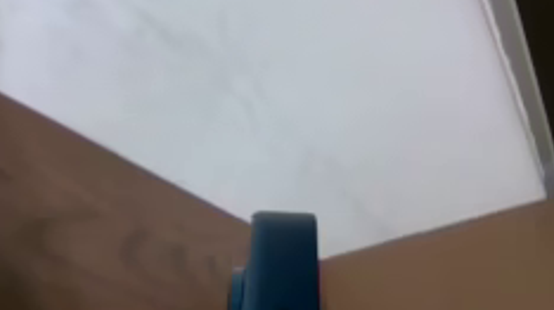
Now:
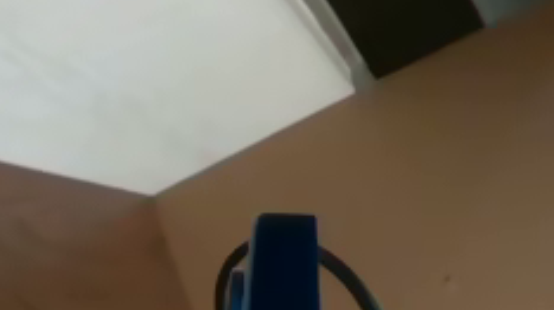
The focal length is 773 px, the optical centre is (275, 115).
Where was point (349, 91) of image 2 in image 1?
[540, 195]
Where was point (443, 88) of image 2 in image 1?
out of view
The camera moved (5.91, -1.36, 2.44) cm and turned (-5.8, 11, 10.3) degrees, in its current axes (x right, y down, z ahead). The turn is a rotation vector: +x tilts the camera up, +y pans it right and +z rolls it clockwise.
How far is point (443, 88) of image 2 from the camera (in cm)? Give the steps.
Match in image 1: out of view, so can't triangulate
Estimated depth ~ 106.5 cm
